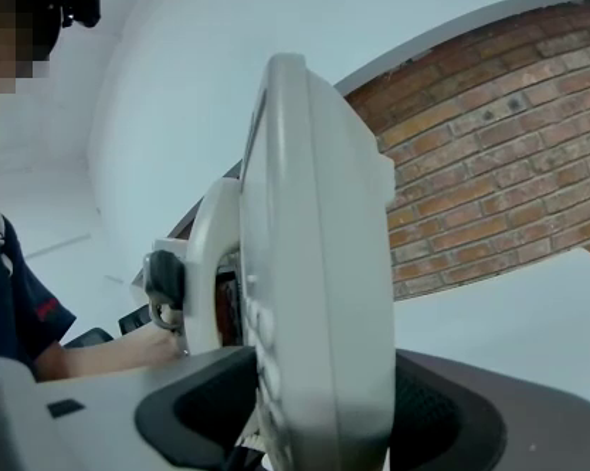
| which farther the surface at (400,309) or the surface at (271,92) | the surface at (400,309) |
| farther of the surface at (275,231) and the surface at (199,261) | the surface at (199,261) |
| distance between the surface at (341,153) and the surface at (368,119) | 64.2 centimeters |
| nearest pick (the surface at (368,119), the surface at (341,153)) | the surface at (341,153) |
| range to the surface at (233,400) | 7.0 centimeters |
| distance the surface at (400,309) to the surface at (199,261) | 66.9 centimeters |
